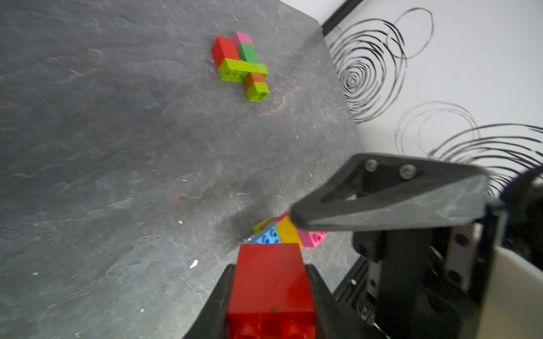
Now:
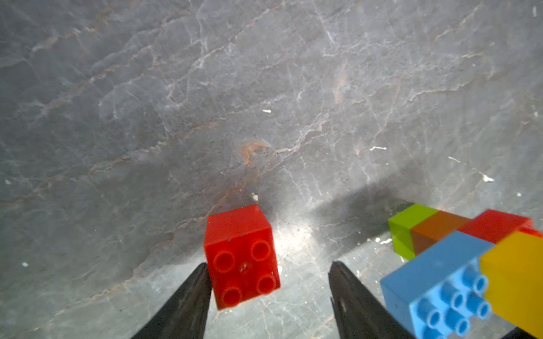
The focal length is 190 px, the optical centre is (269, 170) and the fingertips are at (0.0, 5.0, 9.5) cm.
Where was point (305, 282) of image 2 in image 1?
[212, 268]
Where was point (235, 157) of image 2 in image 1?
[168, 203]
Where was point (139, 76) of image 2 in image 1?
[120, 169]
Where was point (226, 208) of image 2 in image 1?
[164, 229]
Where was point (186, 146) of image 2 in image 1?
[142, 199]
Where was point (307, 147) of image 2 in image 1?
[206, 195]
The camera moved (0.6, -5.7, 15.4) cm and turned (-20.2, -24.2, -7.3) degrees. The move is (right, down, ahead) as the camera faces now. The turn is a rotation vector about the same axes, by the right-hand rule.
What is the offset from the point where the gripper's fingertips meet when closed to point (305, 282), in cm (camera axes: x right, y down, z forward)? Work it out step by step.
Match in image 1: (212, 268)
Lens distortion: small
With the camera's turn undone = (212, 268) rotated by (20.2, 24.2, 7.3) degrees = (290, 189)
Disparity in y = 189 − 282 = -93 px
Pixels from centre = 189 − 170 = 19 px
Depth = (focal length × move down − pixels from centre × move ahead) ÷ disparity = (190 × (-5.7) − 19 × 15.4) ÷ (-93) = (-1083 − 292.6) ÷ (-93) = -1375.6 ÷ (-93) = 14.8 cm
Right of the camera ≈ 2.8 cm
Down from the camera ≈ 8.2 cm
From the fingertips = (right, down, depth) − fingertips = (2.8, 8.2, 14.8) − (0.0, 5.0, 9.5) = (2.8, 3.2, 5.3) cm
Would closing now pinch that exact spot? no
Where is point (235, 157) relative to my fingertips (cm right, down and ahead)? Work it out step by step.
Match in image 1: (168, 203)
Lens distortion: small, but non-square pixels can throw off triangulation
Depth by eye ≈ 12.0 cm
Right of the camera = (x − centre x) × depth ÷ focal length = (235 − 269) × 12.0 ÷ 190 = -2.1 cm
Down from the camera = (y − centre y) × depth ÷ focal length = (157 − 170) × 12.0 ÷ 190 = -0.8 cm
From the fingertips = (right, down, depth) − fingertips = (-2.1, -0.8, 12.0) − (0.0, 5.0, 9.5) = (-2.1, -5.8, 2.5) cm
Would closing now pinch that exact spot? no
